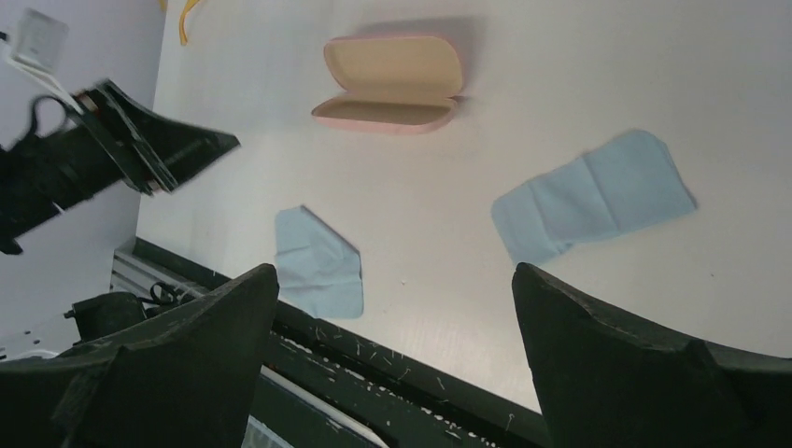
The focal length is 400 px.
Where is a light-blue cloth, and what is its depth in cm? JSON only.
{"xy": [617, 191], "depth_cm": 29.6}
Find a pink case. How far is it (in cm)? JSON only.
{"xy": [397, 72], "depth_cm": 40.0}
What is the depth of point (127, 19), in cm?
70.7
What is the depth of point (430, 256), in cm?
38.4
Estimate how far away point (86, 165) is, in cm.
33.7
